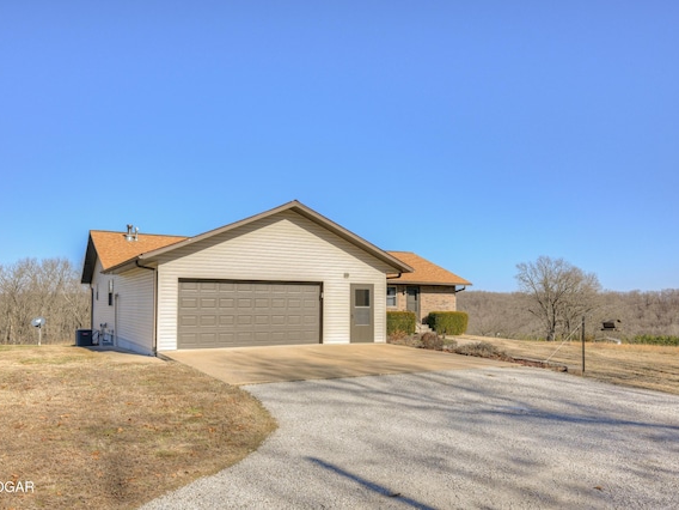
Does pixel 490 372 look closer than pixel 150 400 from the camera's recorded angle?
No

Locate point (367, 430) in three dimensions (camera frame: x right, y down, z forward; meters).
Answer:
(0.36, 2.23, 6.40)

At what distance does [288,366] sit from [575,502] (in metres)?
8.04

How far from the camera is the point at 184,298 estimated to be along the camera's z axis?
14794 mm

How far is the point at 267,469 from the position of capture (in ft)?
15.9

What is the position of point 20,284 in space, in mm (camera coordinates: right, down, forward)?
(-22778, 2102, 35452)

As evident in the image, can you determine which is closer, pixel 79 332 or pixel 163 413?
pixel 163 413

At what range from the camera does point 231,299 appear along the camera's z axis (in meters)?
15.5

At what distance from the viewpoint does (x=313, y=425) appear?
6611 millimetres

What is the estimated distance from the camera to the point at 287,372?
1072cm

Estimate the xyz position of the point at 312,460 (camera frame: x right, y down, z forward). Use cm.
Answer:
(-28, 212, 518)

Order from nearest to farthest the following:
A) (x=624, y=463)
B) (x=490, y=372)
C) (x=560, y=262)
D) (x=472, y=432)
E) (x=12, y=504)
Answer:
(x=12, y=504), (x=624, y=463), (x=472, y=432), (x=490, y=372), (x=560, y=262)

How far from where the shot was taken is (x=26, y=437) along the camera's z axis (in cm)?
570

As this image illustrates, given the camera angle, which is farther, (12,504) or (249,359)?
(249,359)

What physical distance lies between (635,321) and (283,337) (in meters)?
42.8

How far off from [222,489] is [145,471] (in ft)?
2.99

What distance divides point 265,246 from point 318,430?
10.3m

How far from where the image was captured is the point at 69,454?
5120mm

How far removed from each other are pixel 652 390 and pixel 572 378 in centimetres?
147

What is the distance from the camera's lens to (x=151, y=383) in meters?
9.32

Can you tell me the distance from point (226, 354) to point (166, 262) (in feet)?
10.7

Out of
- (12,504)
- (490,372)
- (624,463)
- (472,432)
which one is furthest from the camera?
(490,372)

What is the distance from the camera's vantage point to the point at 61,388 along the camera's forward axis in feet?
29.1
